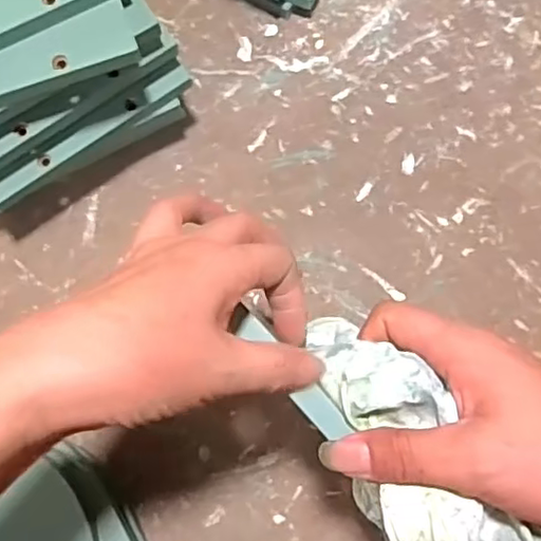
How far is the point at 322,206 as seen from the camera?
454mm

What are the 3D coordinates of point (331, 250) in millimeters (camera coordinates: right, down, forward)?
(41, -14, 446)

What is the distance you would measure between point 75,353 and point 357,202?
0.288 meters

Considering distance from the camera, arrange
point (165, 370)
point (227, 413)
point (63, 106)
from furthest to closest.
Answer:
point (227, 413) > point (63, 106) > point (165, 370)

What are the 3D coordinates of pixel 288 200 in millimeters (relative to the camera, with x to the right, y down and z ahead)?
(13, -49, 455)

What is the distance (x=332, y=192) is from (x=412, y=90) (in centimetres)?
10.1

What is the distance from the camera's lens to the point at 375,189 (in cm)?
46.0

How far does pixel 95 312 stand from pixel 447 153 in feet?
1.063

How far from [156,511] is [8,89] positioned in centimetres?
26.4

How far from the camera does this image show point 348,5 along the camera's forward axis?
19.52 inches

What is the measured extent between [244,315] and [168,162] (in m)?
0.210

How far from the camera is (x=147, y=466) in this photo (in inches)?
16.16

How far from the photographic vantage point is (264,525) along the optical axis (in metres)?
0.407

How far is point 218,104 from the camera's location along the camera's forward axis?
474 millimetres

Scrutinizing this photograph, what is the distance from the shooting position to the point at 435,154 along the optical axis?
466 millimetres

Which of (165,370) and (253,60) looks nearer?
(165,370)

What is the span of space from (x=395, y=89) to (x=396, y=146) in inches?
1.79

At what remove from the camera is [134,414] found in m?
0.217

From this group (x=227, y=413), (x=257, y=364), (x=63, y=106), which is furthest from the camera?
(x=227, y=413)

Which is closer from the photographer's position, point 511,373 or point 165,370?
point 165,370

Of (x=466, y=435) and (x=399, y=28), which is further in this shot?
(x=399, y=28)

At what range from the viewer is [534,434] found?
0.244 metres

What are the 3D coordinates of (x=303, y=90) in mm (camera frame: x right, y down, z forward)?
(24, -132, 476)
